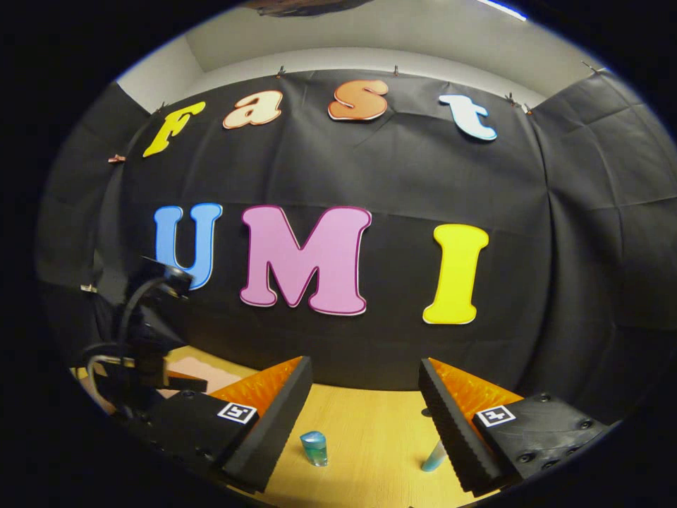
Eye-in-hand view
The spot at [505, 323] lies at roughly 502 millimetres from the camera.
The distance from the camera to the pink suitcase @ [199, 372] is 576 millimetres.
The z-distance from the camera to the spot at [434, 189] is 544 millimetres.
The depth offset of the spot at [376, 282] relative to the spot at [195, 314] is -100 millimetres.
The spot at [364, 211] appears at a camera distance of 549 millimetres.
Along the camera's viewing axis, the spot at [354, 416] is 461 millimetres out.
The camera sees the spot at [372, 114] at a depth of 589 millimetres.
